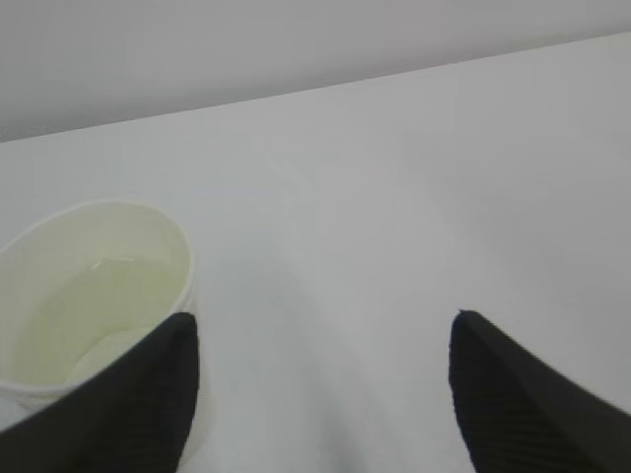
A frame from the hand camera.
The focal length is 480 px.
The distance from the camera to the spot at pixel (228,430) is 7.9 in.
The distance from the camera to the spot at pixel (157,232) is 7.0 in.
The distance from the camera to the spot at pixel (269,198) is 12.6 in.
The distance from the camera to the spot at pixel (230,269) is 10.6 in.
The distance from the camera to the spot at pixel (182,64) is 16.1 in.
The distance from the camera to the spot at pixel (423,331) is 9.3 in.
